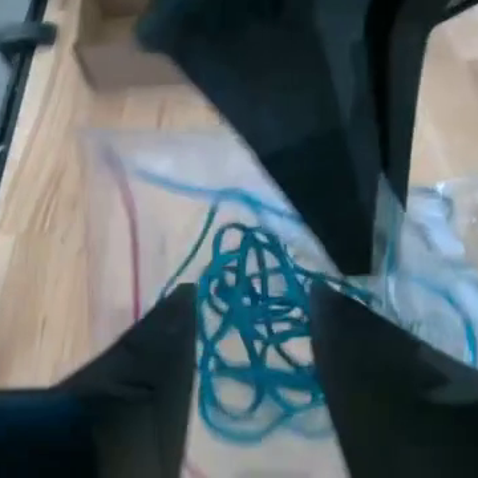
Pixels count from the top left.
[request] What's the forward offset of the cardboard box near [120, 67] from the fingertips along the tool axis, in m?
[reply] ~0.307 meters
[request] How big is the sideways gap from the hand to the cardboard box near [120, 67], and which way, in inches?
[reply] left: 3.8 inches
